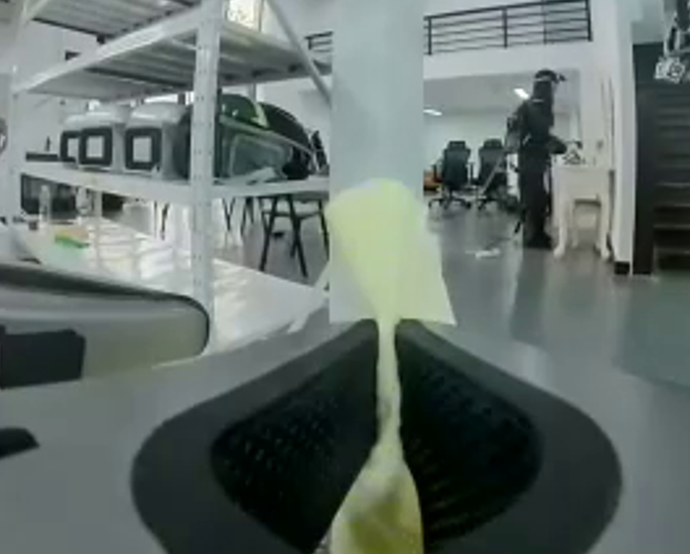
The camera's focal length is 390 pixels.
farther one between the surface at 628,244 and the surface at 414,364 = the surface at 628,244
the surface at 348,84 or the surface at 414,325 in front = the surface at 414,325
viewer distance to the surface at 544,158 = 11.0 ft
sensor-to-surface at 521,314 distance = 7.9 ft
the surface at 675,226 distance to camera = 8.2 ft
